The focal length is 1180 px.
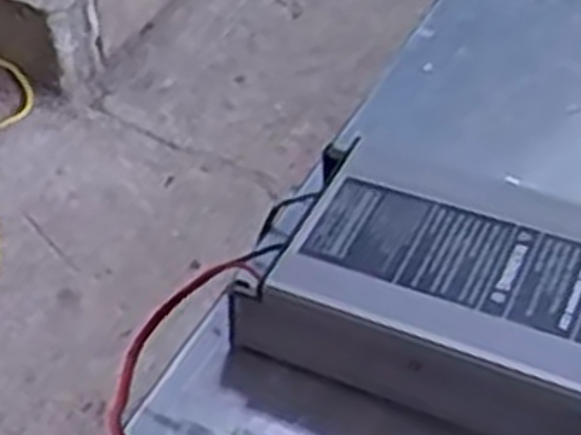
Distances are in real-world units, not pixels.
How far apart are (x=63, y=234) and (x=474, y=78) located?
3.477 feet

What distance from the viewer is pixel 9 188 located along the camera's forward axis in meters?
1.719

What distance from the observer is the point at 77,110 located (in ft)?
5.994

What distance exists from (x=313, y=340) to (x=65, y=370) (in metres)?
1.010

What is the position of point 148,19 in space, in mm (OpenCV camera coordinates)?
(-240, -335, 1984)

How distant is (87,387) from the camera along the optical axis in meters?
1.449

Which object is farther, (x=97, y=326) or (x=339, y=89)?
(x=339, y=89)

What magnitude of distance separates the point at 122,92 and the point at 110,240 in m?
0.347

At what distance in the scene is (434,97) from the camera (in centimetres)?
68.5

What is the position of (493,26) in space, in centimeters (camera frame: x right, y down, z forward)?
(12.0, -11.3, 71.3)

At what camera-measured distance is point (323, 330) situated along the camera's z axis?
1.639ft

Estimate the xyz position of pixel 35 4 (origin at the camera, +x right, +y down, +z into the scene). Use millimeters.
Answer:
(-380, -319, 1736)

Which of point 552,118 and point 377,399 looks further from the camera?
point 552,118

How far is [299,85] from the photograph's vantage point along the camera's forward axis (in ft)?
6.172

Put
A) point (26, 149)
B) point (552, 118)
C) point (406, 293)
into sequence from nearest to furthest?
point (406, 293) < point (552, 118) < point (26, 149)

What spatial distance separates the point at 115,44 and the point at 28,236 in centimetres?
41.5

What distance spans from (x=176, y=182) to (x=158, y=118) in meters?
0.165

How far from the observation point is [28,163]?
5.739 feet

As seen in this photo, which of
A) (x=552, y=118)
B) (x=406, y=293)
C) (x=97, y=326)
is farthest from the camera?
(x=97, y=326)

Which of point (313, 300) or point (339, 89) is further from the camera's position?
point (339, 89)

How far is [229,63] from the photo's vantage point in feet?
6.467

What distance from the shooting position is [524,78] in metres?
0.691

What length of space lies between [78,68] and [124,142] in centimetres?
14.3
